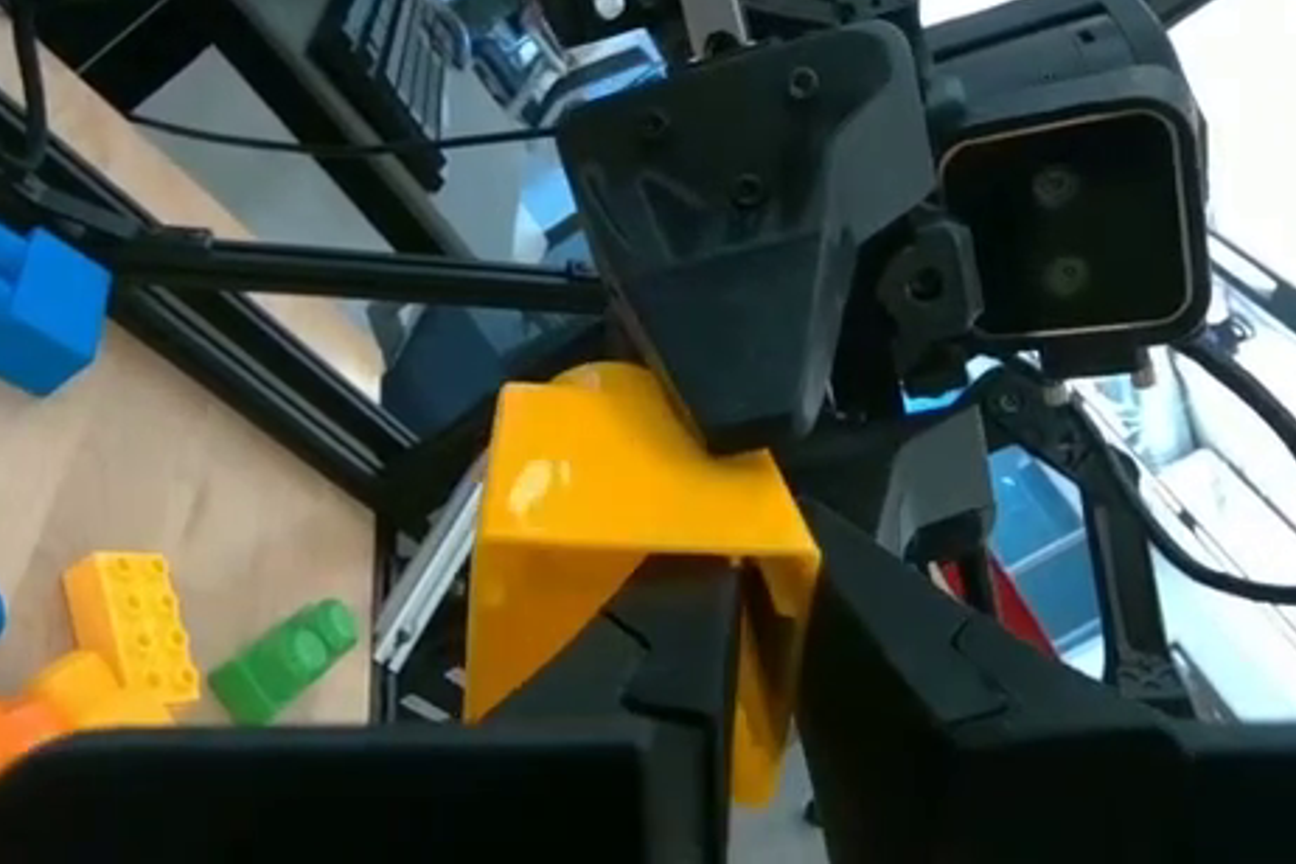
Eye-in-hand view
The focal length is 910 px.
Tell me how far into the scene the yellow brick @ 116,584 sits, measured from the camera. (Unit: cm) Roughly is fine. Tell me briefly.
35 cm or so.
